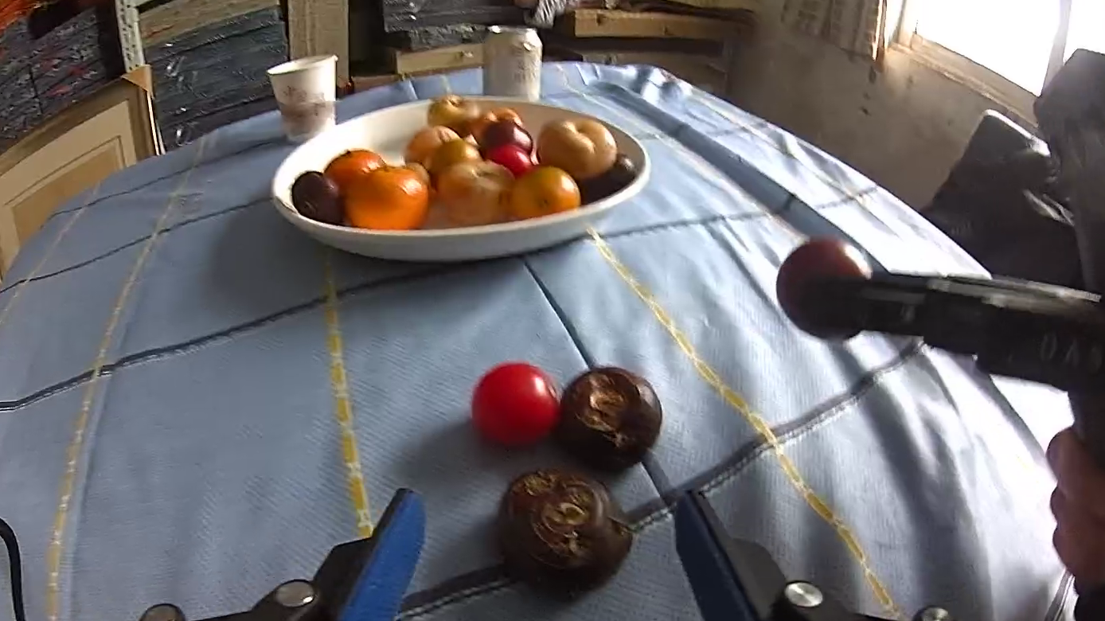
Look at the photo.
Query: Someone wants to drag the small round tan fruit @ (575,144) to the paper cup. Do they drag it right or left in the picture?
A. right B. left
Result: B
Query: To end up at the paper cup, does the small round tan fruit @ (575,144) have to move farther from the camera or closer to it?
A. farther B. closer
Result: A
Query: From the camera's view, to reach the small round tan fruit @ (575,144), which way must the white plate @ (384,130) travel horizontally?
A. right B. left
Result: A
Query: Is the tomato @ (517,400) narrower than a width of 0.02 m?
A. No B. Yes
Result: A
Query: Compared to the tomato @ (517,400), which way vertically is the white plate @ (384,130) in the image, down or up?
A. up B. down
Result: A
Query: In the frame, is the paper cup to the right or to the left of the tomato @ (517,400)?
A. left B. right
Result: A
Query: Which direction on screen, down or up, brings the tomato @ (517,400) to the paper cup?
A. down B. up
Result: B
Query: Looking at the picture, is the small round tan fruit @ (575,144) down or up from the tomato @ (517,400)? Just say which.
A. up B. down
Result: A
